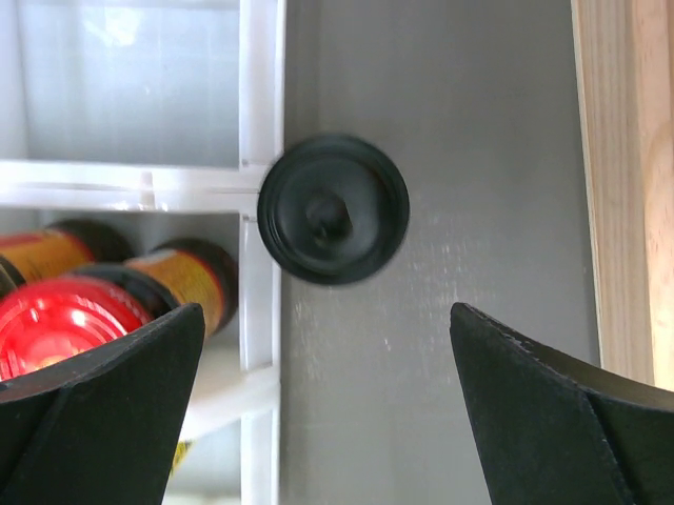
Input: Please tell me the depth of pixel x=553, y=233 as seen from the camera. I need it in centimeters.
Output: The camera is 27.3 cm from pixel x=553, y=233.
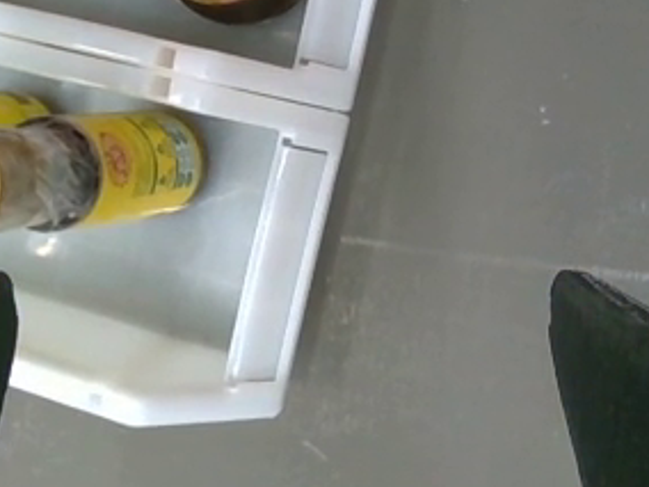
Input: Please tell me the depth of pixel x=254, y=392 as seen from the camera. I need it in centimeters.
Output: The camera is 34.4 cm from pixel x=254, y=392.
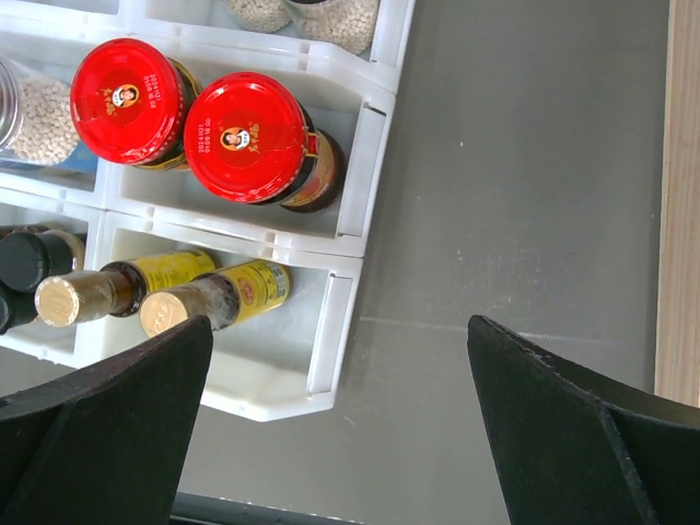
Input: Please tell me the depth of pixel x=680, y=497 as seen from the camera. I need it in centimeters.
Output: The camera is 5.8 cm from pixel x=680, y=497.
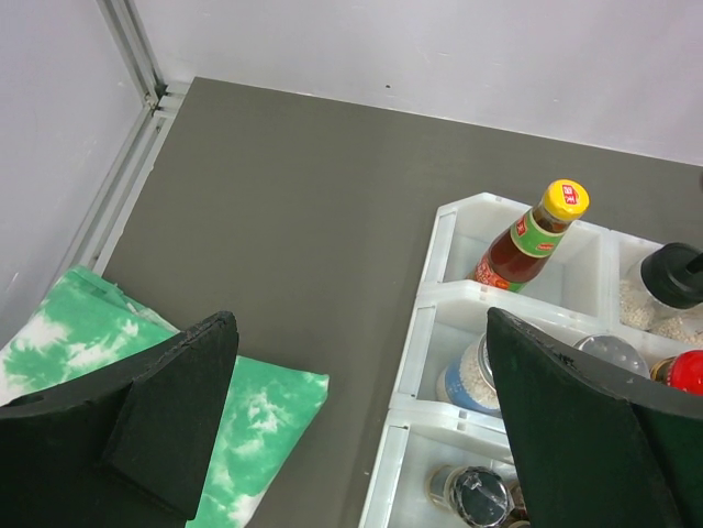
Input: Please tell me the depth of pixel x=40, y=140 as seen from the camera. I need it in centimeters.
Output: The camera is 45.2 cm from pixel x=40, y=140.
